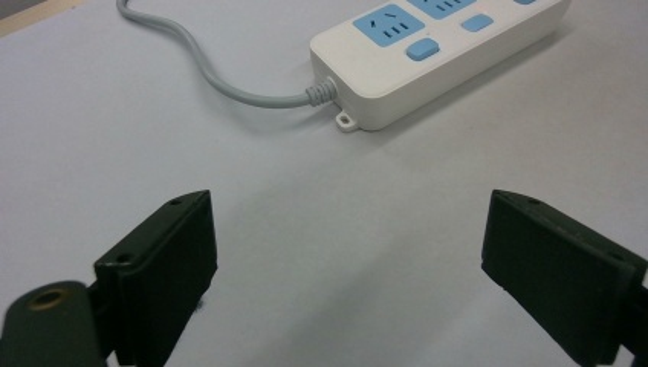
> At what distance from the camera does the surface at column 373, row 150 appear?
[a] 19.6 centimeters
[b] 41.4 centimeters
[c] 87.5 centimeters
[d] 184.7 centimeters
[a]
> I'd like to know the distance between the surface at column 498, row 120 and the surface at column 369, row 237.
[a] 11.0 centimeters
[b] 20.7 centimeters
[a]
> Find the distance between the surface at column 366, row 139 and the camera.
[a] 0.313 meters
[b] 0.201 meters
[b]
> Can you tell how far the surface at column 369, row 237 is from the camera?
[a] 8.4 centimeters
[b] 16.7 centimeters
[b]
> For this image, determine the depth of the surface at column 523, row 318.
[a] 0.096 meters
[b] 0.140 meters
[b]
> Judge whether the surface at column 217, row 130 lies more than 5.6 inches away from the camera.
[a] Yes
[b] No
[a]
